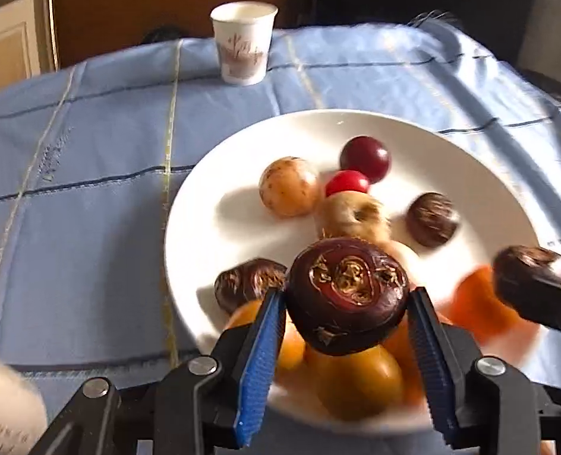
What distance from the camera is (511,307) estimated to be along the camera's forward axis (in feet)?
0.417

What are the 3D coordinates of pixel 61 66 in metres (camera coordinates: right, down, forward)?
(-0.766, -0.515, 0.986)

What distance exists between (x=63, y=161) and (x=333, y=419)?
326mm

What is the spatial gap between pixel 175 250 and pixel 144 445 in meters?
0.115

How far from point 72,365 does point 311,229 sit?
19.0 centimetres

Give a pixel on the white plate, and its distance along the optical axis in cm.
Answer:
(476, 179), 26.8 cm

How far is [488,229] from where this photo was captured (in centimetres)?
25.0

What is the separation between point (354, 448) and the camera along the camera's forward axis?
16.8 centimetres

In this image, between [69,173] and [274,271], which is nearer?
[274,271]

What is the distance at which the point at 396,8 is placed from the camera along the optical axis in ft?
3.415

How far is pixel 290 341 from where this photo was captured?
0.159m

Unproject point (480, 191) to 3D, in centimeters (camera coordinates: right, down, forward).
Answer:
(16.1, -2.9, 26.4)

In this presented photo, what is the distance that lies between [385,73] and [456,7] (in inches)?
39.33

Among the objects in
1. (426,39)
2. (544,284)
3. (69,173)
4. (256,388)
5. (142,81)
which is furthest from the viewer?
(426,39)

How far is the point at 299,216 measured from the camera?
0.262 meters

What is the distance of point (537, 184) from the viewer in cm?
29.3

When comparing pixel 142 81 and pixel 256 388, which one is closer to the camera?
pixel 256 388

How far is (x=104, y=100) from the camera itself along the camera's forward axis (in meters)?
0.384

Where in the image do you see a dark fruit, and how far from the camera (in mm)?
(348, 304), 108 mm
